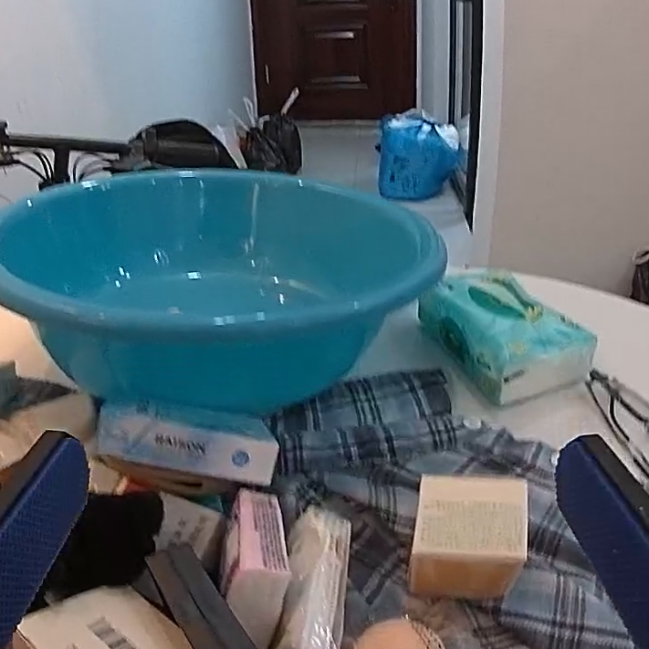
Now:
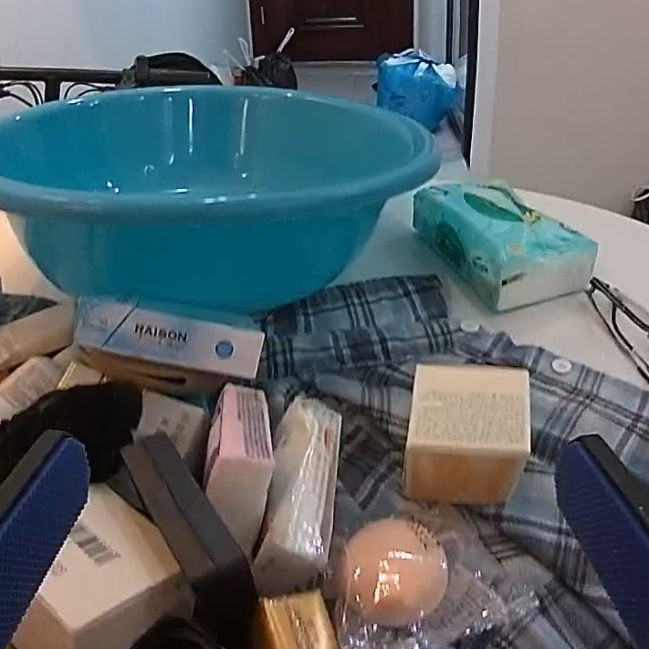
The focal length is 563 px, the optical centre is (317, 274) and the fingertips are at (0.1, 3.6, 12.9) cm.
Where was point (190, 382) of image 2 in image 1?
[206, 486]
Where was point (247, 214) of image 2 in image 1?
[260, 333]
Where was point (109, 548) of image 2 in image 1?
out of view
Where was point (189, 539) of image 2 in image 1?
[212, 642]
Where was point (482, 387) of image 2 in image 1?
[483, 496]
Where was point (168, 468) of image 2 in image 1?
[190, 576]
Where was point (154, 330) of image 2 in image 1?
[173, 441]
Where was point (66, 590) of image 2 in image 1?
out of view
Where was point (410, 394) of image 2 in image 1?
[415, 498]
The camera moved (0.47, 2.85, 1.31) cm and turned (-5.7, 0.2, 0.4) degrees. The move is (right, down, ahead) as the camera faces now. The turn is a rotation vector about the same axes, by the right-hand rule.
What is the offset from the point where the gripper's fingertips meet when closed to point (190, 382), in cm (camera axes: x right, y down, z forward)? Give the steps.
Same point in image 1: (206, 486)
Lens distortion: too large to triangulate
Depth by eye ≈ 26.1 cm
Right of the camera ≈ -6.1 cm
Down from the camera ≈ 5.1 cm
Offset = (right, down, depth) - fingertips = (-6.1, 5.1, 26.1) - (0.1, 3.6, 12.9) = (-6.2, 1.5, 13.2) cm
Is that point where the fingertips would close? no
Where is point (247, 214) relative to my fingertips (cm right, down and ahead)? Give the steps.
Same point in image 1: (260, 333)
Lens distortion: small
With the camera's turn undone = (260, 333) rotated by (5.7, -0.2, -0.4) degrees = (259, 277)
Shift in y = 277 - 214 = 63 px
Pixels from centre = 277 - 274 = 3 px
Depth = (focal length × move down - pixels from centre × move ahead) / shift = (563 × 2.85 - 3 × 1.31) / 63 = (1604.55 - 3.93) / 63 = 1600.62 / 63 = 25.4 cm
Right of the camera = (x - centre x) × depth / focal length = (247 - 317) × 25.4 / 563 = -3.2 cm
Down from the camera = (y - centre y) × depth / focal length = (214 - 274) × 25.4 / 563 = -2.7 cm
Offset = (right, down, depth) - fingertips = (-3.2, -2.7, 25.4) - (0.1, 3.6, 12.9) = (-3.3, -6.3, 12.5) cm
Is that point where the fingertips would close? no
